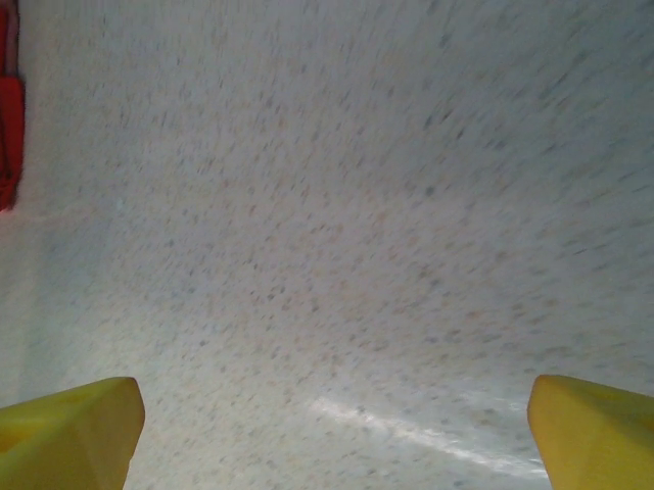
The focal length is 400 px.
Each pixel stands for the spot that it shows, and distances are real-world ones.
(1) The point at x=572, y=339 and the point at x=52, y=431: distance?
Solution: 6.5 inches
(2) Can you tell if the point at x=572, y=339 is closer to the camera than the point at x=52, y=431?
Solution: no
(3) dist the point at x=164, y=398 to the point at x=66, y=100?
Solution: 11.0 inches
(4) Measure how much further back the point at x=164, y=398 is relative to the point at x=272, y=385.
Solution: 2.2 inches
(5) Compared to the point at x=567, y=434, how much farther from the lens is the point at x=40, y=103?
Solution: 12.1 inches
(6) what depth is the point at x=66, y=100 at
Solution: 14.2 inches
